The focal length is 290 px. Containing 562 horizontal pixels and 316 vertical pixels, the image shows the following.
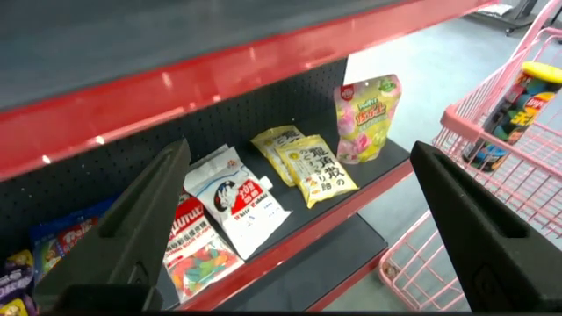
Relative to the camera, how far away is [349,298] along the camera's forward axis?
94.2cm

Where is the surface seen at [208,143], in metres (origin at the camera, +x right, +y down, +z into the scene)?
(-0.168, -0.053, 0.673)

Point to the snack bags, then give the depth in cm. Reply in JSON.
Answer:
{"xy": [234, 206], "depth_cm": 56.2}

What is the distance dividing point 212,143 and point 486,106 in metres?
0.630

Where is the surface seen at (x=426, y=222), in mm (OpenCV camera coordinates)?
(565, 217, 1093)

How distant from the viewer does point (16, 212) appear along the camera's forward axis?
0.506 m

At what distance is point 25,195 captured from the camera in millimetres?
499

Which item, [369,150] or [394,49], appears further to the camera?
[394,49]

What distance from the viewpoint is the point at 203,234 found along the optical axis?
0.522 m

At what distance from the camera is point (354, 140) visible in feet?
2.137

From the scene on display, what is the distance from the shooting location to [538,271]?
0.222ft

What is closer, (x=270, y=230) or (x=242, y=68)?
(x=242, y=68)

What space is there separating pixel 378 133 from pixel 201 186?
41.6 cm

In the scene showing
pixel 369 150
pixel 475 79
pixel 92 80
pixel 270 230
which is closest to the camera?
pixel 92 80

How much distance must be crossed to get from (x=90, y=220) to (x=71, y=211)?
56mm

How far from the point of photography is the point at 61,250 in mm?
499

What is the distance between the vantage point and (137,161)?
59.0cm

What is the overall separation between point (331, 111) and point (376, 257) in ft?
1.559
